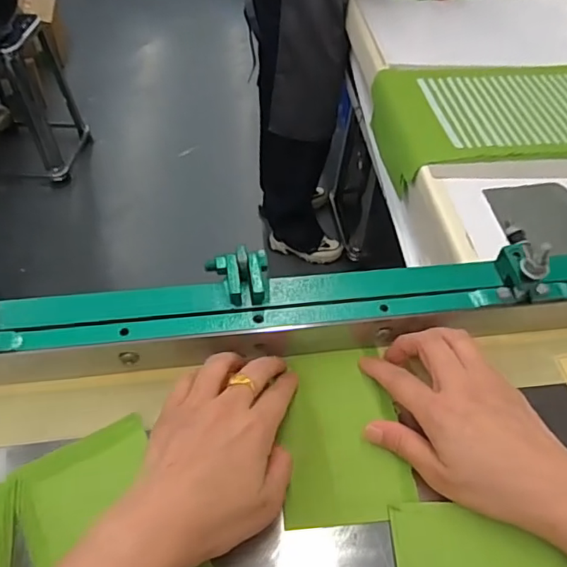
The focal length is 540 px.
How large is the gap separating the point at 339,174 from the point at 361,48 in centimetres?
76.9

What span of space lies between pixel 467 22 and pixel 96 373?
1.145 meters

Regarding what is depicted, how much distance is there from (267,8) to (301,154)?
1.249ft

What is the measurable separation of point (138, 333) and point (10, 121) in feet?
7.368

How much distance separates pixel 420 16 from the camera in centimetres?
121.9

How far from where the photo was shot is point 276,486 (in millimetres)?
307

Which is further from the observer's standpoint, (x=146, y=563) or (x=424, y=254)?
(x=424, y=254)

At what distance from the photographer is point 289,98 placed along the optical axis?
142.2 cm

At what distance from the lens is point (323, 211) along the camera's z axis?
2.042 metres

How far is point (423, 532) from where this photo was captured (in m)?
0.307

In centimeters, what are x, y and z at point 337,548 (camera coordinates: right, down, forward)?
(3.2, 15.9, 31.3)

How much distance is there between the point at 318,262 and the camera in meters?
1.805

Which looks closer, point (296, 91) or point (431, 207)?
point (431, 207)

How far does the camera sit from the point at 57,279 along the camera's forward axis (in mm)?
2210

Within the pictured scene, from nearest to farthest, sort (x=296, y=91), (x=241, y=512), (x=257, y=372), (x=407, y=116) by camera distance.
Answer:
(x=241, y=512), (x=257, y=372), (x=407, y=116), (x=296, y=91)

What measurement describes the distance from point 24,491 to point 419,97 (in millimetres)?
860

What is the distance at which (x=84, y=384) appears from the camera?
1.245ft

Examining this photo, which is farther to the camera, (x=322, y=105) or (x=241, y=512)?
(x=322, y=105)

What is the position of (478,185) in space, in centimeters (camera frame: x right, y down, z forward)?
(28.4, -14.0, 79.3)

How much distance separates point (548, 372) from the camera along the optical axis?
395mm

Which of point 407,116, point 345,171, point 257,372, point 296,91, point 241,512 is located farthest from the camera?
point 345,171

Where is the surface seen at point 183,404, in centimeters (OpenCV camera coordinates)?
(-6.0, 7.3, 32.3)

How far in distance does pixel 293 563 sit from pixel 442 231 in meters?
0.538
